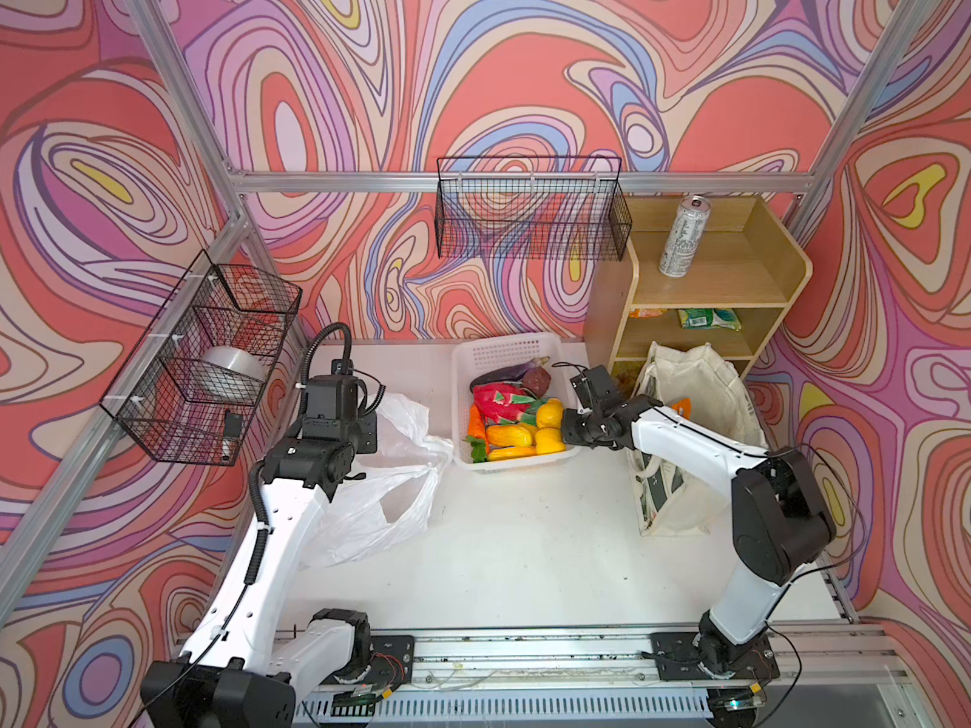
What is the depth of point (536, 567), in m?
0.851
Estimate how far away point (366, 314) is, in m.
1.209
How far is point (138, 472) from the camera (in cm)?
69.6
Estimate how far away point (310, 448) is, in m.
0.515
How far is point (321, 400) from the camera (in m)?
0.560
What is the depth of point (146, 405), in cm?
66.7
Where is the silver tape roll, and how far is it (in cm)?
(238, 359), 74.9 cm
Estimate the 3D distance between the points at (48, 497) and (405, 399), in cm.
48.7
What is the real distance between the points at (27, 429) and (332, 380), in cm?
35.8
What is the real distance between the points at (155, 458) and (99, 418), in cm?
10.3
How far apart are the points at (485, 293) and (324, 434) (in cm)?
70.6
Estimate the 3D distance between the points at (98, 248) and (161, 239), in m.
0.137
